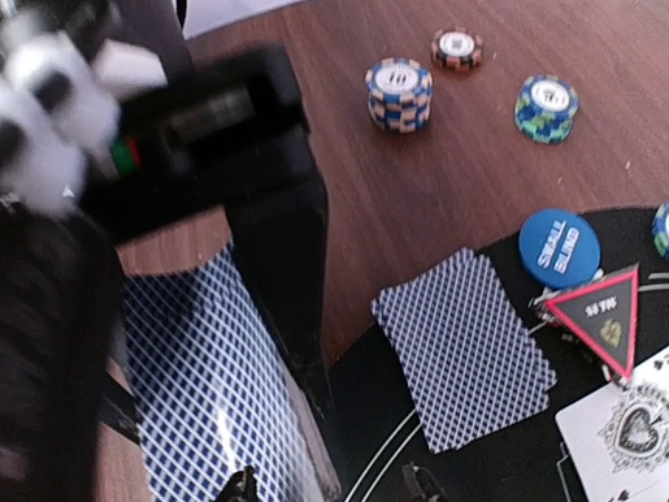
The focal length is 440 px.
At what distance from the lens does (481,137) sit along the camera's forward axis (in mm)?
268

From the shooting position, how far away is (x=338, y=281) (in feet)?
0.78

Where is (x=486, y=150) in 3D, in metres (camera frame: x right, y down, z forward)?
(0.096, -0.063, 0.263)

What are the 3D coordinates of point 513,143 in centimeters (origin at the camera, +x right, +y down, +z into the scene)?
(11.5, -6.9, 26.2)

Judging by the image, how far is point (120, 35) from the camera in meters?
0.08

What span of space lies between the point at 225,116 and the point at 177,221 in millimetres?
23

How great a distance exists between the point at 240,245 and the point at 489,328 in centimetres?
15.7

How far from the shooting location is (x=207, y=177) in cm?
8.2

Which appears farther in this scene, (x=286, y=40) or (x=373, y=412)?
(x=286, y=40)

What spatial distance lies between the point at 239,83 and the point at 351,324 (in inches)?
6.45

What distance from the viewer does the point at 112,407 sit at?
108 millimetres

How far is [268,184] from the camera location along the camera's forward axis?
3.32 inches

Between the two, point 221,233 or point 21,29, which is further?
point 221,233

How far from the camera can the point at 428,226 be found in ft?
0.80

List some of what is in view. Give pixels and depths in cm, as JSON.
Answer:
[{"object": "blue small-blind disc", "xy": [559, 242], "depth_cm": 22.0}, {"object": "red triangle marker", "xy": [596, 314], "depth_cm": 19.3}, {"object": "face-down card", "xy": [463, 346], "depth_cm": 20.6}]

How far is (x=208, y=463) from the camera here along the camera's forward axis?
10.1 cm

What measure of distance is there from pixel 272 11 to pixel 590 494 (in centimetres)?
44.0

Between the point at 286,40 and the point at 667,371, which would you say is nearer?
the point at 667,371
